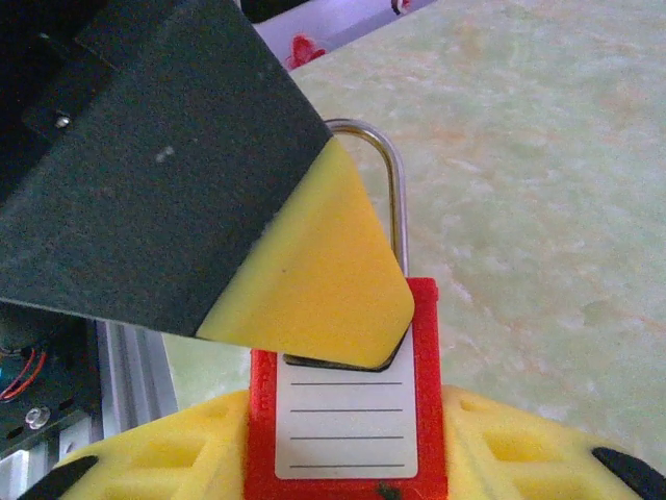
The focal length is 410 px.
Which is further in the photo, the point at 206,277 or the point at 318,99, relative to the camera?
the point at 318,99

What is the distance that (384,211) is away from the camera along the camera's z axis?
12.58 inches

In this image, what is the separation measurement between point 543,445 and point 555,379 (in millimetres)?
170

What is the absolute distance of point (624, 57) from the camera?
369 mm

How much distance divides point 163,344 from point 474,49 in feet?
1.42

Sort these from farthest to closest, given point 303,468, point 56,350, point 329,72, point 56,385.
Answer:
point 329,72 > point 56,350 > point 56,385 > point 303,468

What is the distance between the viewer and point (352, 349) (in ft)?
0.23

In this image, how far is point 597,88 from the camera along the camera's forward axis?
0.35 meters

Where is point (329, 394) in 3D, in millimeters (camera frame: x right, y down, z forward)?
(-1, 27, 77)

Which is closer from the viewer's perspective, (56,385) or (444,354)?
(444,354)

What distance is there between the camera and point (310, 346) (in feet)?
0.21

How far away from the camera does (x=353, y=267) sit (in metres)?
0.07

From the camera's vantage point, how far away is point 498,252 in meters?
0.27

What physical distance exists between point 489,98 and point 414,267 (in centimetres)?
20.8

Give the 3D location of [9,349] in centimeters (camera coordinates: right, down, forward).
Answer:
(-23.8, 7.2, 29.3)

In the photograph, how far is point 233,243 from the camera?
5.3cm

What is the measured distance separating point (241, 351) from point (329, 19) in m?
0.52

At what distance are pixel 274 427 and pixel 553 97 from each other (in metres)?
0.39

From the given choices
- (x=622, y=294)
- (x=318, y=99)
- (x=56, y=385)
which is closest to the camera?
(x=622, y=294)

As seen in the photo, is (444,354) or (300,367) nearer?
(300,367)

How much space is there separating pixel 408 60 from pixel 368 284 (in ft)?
1.52

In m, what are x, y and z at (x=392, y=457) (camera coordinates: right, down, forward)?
(0.010, 0.038, 0.074)

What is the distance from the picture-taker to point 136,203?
0.157 ft
